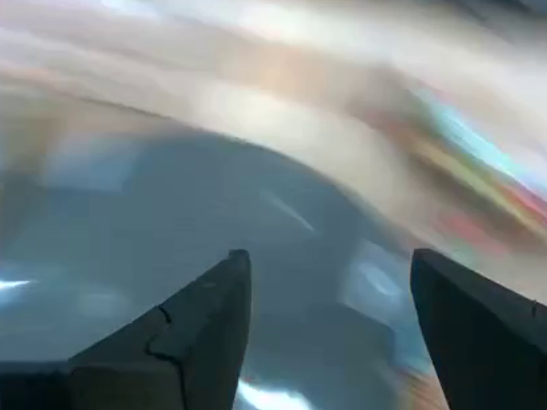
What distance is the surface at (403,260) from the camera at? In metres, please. approximately 0.256 m
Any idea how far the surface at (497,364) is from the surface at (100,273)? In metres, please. approximately 0.262 m
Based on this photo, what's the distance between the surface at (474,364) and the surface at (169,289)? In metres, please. approximately 0.225 m
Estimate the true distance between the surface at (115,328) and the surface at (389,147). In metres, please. approximately 0.207 m
